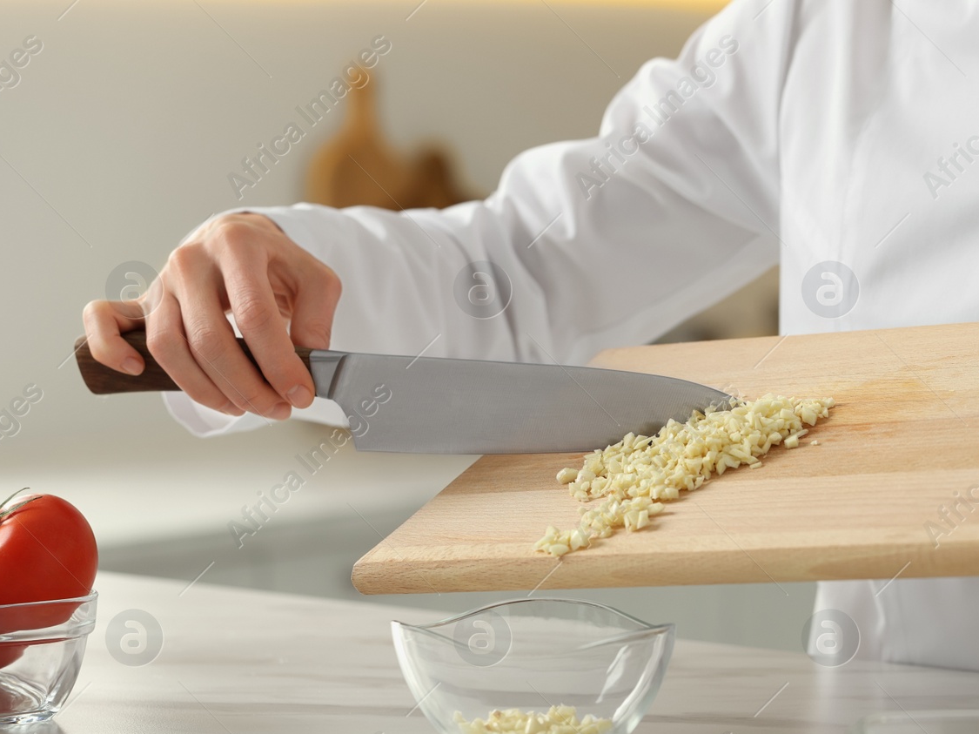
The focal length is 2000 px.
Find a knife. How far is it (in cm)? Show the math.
Position in the image: (459, 397)
Edge pixels: (81, 369), (727, 403)
Apparent span = sqrt((727 - 81)^2 + (403 - 369)^2) = 647 px
Actual span ≈ 33.0 cm
Distance = focal length * actual span / apparent span = 2000 * 33.0 / 647 = 102.0 cm
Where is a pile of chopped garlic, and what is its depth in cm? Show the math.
Position in the image: (675, 464)
Edge pixels: (536, 545), (828, 397)
Apparent span = sqrt((828 - 536)^2 + (545 - 397)^2) = 327 px
Actual span ≈ 15.8 cm
Distance = focal length * actual span / apparent span = 2000 * 15.8 / 327 = 96.6 cm
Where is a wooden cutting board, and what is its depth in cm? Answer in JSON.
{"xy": [875, 462], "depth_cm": 92.8}
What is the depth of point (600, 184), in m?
1.286
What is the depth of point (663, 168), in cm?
128.7
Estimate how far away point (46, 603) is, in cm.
94.1
